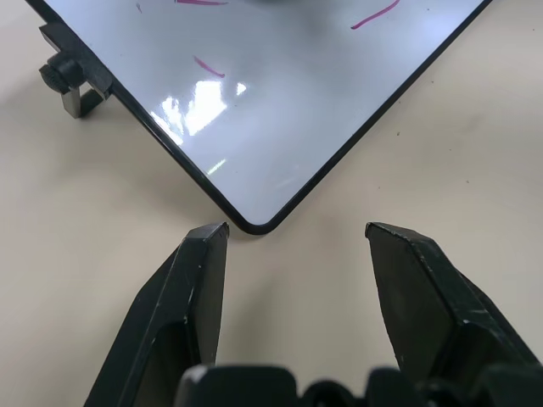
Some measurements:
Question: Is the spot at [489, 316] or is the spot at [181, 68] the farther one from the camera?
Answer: The spot at [181, 68].

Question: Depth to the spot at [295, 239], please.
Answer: 15.5 cm.

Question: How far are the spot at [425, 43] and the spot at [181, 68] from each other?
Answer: 13.8 cm.

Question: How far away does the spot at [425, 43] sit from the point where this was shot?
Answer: 18.9 cm.

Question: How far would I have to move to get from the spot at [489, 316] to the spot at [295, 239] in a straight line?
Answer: 9.7 cm.

